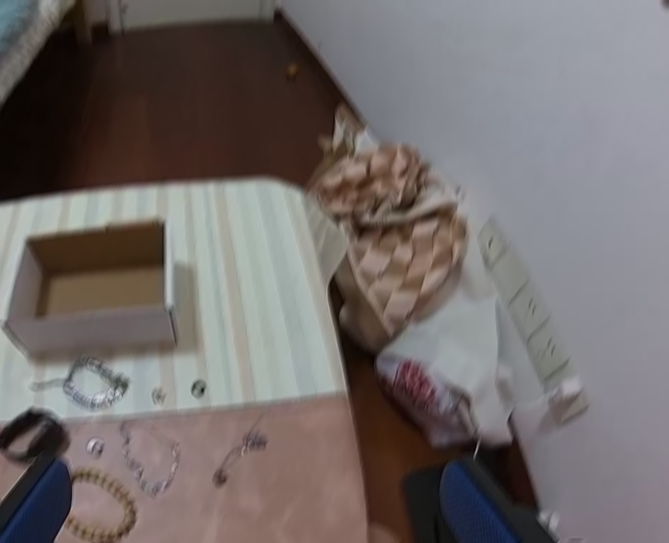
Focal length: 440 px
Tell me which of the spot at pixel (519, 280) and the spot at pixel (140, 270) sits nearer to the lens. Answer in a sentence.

The spot at pixel (140, 270) is closest.

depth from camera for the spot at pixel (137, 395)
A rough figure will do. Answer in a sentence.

That's 16 in.

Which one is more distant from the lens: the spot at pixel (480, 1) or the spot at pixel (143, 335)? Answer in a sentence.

It would be the spot at pixel (480, 1).

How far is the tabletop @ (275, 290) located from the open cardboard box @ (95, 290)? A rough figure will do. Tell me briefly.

About 9 in, straight-line.

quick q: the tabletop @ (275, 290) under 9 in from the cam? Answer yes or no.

No.

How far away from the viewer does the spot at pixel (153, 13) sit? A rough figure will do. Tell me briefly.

Looks like 80 in.

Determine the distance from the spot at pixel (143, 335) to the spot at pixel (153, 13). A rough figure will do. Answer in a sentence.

The distance is about 93 in.

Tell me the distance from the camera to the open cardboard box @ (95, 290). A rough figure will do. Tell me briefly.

About 18 in from the camera.

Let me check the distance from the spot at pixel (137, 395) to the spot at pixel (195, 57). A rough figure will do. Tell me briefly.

Straight line: 75 in.

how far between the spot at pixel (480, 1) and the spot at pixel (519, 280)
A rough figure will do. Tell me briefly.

Best guess: 24 in.

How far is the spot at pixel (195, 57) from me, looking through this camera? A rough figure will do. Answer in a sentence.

It's 73 in away.

